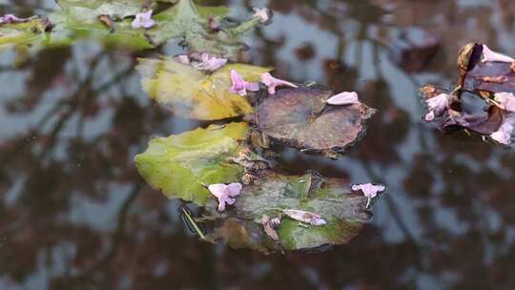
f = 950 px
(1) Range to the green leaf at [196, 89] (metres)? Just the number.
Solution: 0.645
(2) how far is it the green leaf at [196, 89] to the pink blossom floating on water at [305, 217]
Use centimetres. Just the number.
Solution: 14.5
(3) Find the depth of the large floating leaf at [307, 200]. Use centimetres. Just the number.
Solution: 55.9
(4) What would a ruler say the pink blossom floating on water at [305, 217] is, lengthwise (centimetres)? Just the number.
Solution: 2.6
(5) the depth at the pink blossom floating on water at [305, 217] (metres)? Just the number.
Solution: 0.545
